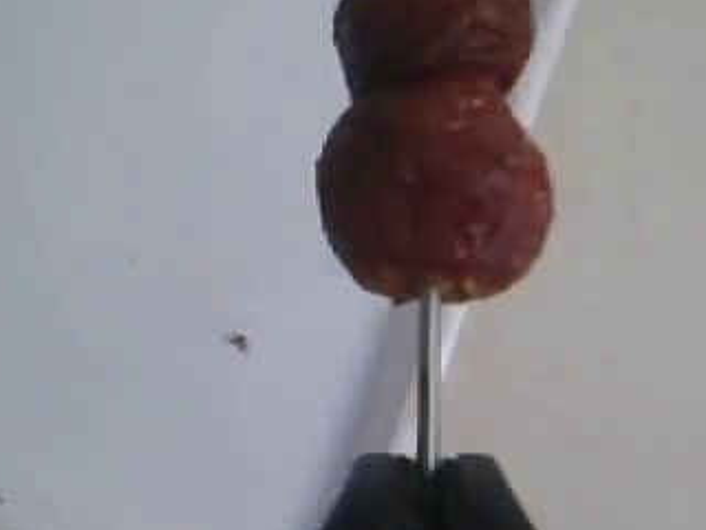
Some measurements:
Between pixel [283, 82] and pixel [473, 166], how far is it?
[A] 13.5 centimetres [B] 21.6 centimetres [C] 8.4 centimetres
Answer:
B
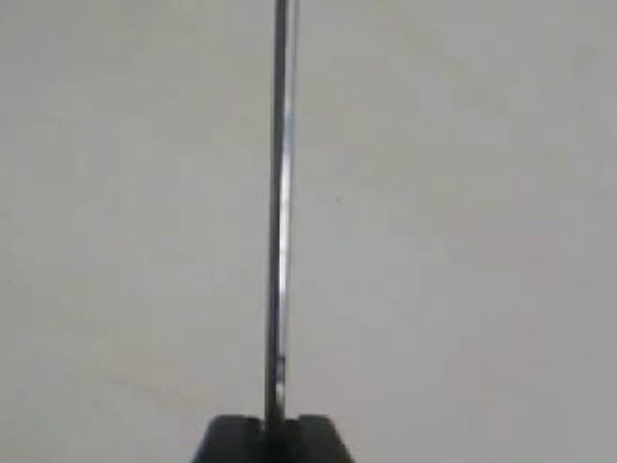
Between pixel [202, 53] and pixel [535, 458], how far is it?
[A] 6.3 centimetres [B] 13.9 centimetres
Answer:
B
